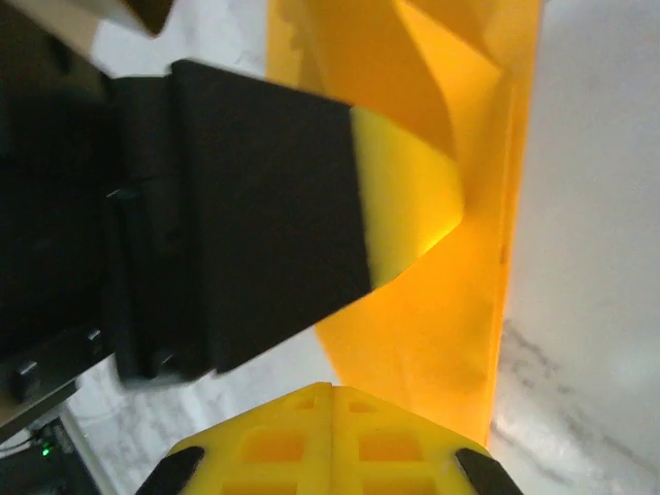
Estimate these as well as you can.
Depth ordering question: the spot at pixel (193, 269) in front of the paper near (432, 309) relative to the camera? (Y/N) Y
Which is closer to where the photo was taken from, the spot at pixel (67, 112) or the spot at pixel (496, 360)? The spot at pixel (67, 112)
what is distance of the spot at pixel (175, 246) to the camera 0.079 metres
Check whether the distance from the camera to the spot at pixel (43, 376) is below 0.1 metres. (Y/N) Y
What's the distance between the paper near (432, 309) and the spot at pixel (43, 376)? 0.089 metres
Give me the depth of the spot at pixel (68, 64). 0.070 metres
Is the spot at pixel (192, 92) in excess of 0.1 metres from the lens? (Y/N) N
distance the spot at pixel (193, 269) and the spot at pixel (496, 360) 0.077 metres
